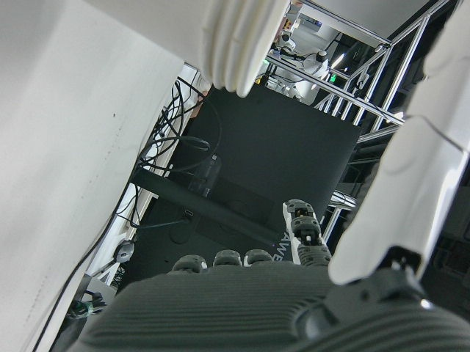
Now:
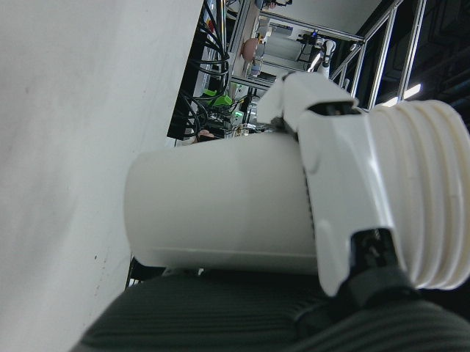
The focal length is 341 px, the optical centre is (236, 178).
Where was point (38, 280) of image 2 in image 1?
[69, 85]
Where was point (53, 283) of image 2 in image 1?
[79, 103]
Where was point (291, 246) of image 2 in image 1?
out of view
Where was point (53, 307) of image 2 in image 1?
[73, 130]
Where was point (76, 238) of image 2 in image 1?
[105, 74]
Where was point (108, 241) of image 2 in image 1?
[127, 109]
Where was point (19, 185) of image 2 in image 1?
out of view
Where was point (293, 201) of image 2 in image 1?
out of view
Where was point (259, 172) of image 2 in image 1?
out of view
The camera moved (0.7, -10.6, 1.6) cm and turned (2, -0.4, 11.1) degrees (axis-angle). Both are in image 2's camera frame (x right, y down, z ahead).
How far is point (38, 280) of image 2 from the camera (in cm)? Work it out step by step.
In image 1: (69, 85)
Lens distortion: small
Without the rotation = (69, 85) rotated by (-2, 0.4, -11.1) degrees = (60, 131)
Parallax in y = 131 - 280 = -149 px
Pixels from centre = 131 - 178 = -47 px
Depth = (focal length · move down - pixels from centre · move ahead) / parallax = (341 · (-10.6) - (-47) · 1.6) / (-149) = (-3614.6 - (-75.2)) / (-149) = -3539.4 / (-149) = 23.8 cm
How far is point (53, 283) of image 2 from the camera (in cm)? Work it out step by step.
In image 1: (79, 103)
Lens distortion: small
Without the rotation = (79, 103) rotated by (-2, 0.4, -11.1) degrees = (72, 147)
Parallax in y = 147 - 283 = -136 px
Pixels from centre = 147 - 178 = -31 px
Depth = (focal length · move down - pixels from centre · move ahead) / parallax = (341 · (-10.6) - (-31) · 1.6) / (-136) = (-3614.6 - (-49.6)) / (-136) = -3565 / (-136) = 26.2 cm
